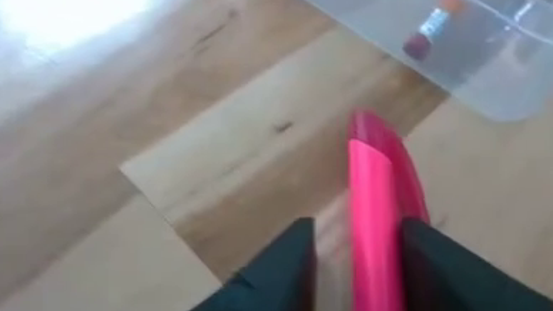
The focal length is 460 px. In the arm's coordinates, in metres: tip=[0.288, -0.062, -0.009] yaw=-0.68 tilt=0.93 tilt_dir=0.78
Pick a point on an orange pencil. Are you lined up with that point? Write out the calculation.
Orange pencil: at (419, 46)
Where the gripper would land, going straight down: (362, 242)
Gap right in the image ≈ 0.021 m
Gap up in the image ≈ 0.063 m
Image right, in the arm's axes = (cos(yaw), sin(yaw)) = (cos(-0.68), sin(-0.68)) = (0.778, -0.629)
Image up, in the arm's axes = (-sin(yaw), cos(yaw)) = (0.629, 0.778)
Move = gap right × image right + gap up × image up = 0.021 × (0.778, -0.629) + 0.063 × (0.629, 0.778) = (0.056, 0.036) m
New position = tip + move = (0.288, -0.062) + (0.056, 0.036) = (0.344, -0.026) m
Length of the move = √(0.056² + 0.036²) = 0.067 m
Lined up (within 0.02 m)? 0.067 ≥ 0.02, so no
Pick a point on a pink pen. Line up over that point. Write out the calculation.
Pink pen: at (388, 196)
Where the gripper would land, going straight down: (362, 242)
Gap right in the image ≈ 0.004 m
Gap up in the image ≈ 0.006 m
Image right, in the arm's axes = (cos(yaw), sin(yaw)) = (cos(-0.68), sin(-0.68)) = (0.778, -0.629)
Image up, in the arm's axes = (-sin(yaw), cos(yaw)) = (0.629, 0.778)
Move = gap right × image right + gap up × image up = 0.004 × (0.778, -0.629) + 0.006 × (0.629, 0.778) = (0.007, 0.002) m
New position = tip + move = (0.288, -0.062) + (0.007, 0.002) = (0.295, -0.060) m
Length of the move = √(0.007² + 0.002²) = 0.007 m
Lined up to begin with (within 0.02 m)? 0.007 < 0.02, so yes
